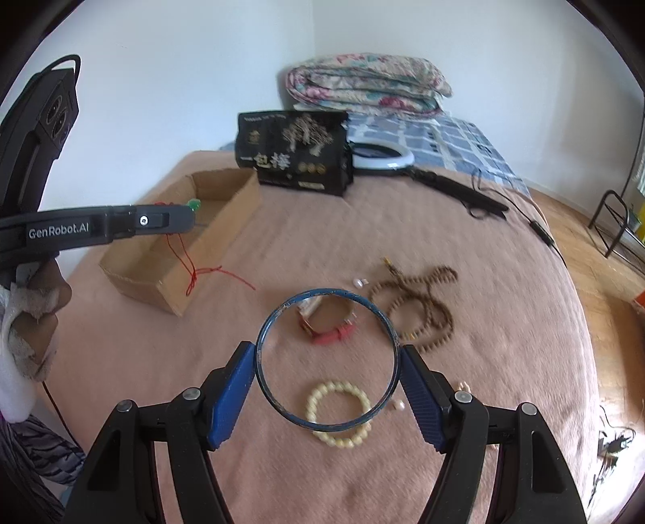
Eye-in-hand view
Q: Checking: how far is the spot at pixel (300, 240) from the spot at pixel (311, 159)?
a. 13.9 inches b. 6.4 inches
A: b. 6.4 inches
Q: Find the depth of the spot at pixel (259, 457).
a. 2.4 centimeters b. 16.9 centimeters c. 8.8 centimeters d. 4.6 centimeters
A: b. 16.9 centimeters
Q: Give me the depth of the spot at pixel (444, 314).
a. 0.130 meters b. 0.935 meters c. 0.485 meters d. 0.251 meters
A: d. 0.251 meters
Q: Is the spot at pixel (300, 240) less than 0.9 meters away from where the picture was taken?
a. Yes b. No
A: a. Yes
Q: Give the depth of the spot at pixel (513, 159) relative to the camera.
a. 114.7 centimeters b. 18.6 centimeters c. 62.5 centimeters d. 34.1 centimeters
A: a. 114.7 centimeters
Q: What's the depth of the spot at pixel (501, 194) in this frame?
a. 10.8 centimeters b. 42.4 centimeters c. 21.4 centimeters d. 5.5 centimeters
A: b. 42.4 centimeters
